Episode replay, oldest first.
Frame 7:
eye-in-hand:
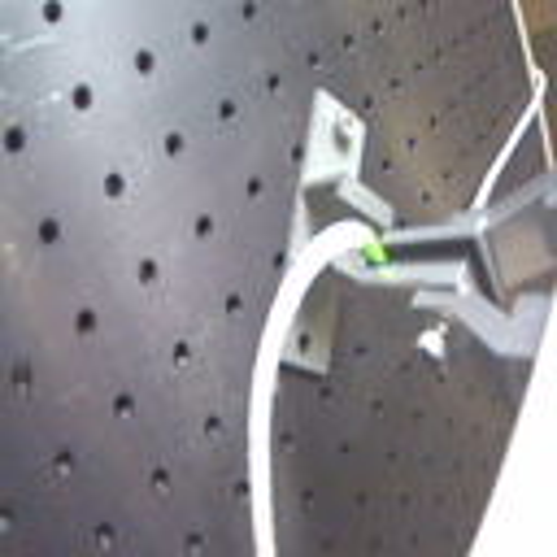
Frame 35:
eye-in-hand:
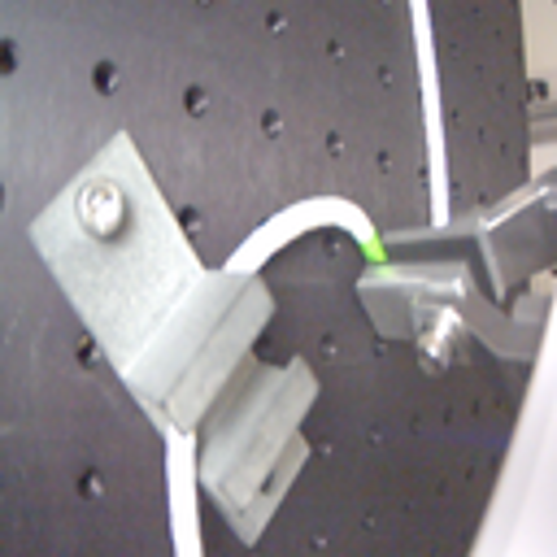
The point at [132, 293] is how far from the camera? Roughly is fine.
10 cm.
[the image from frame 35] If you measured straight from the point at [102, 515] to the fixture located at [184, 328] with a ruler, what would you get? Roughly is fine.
4 cm.
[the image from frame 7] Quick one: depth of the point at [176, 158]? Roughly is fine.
15 cm.
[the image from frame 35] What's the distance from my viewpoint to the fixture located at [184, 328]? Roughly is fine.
10 cm.
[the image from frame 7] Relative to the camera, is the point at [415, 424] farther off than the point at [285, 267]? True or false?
True.
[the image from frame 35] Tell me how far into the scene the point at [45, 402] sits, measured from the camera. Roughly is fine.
9 cm.
